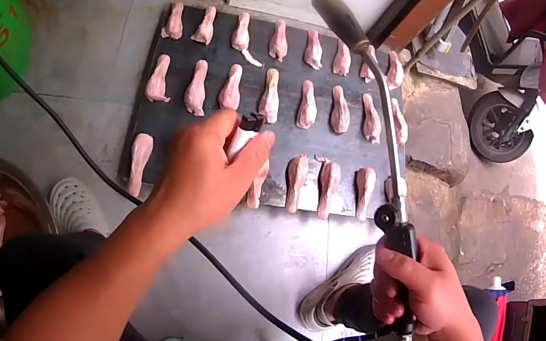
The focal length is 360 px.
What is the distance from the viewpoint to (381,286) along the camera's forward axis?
323 mm

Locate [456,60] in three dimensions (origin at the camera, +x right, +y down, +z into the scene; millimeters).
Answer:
(740, -423, 1246)

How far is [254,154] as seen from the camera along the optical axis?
304mm

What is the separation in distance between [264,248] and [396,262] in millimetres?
559

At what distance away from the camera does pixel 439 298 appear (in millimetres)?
282

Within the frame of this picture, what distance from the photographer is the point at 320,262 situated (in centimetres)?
85.6

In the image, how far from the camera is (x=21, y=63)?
70.5 cm

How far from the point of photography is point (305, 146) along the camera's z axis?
86.3cm

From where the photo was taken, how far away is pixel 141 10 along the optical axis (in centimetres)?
88.7

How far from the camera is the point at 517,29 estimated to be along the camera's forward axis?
144.3cm

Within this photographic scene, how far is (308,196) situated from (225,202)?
578 millimetres

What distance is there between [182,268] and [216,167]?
19.28 inches

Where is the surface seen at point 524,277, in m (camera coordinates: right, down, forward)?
(1.603, 0.706, 1.796)

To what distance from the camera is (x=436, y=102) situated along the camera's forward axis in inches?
47.27

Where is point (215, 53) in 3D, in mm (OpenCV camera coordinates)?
(-145, -295, 864)
